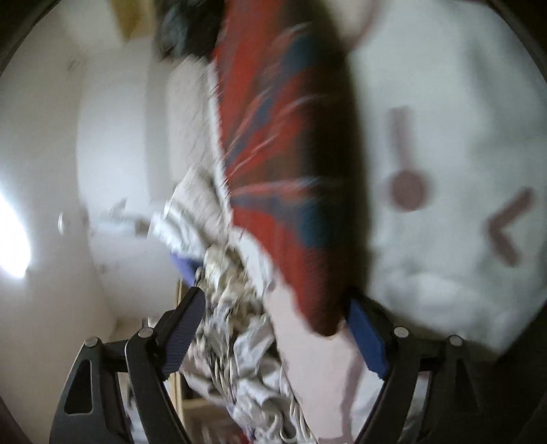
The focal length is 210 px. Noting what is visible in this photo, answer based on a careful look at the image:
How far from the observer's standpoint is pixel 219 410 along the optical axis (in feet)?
1.544

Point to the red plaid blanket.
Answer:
[280, 143]

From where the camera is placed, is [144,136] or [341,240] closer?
[341,240]

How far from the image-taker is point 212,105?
68.5cm

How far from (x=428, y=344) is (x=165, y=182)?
4.778 feet

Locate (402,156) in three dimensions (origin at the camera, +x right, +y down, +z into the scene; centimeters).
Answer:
(5.6, -3.3, 7.3)

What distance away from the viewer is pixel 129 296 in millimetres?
1275

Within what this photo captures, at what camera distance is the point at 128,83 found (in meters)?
0.958

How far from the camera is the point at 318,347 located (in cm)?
16.5

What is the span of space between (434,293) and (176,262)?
900mm

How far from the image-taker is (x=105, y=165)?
1.054m

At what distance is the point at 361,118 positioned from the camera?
0.088 metres

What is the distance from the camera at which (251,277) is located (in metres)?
0.494

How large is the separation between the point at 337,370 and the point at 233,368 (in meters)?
0.244

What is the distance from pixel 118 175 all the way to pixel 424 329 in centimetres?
157.7

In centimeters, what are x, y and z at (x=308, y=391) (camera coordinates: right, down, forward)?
(4.3, 18.5, 19.1)

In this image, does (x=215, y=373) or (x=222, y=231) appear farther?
(x=222, y=231)

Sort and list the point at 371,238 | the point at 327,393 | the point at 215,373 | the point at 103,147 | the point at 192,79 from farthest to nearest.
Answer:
1. the point at 103,147
2. the point at 192,79
3. the point at 215,373
4. the point at 327,393
5. the point at 371,238
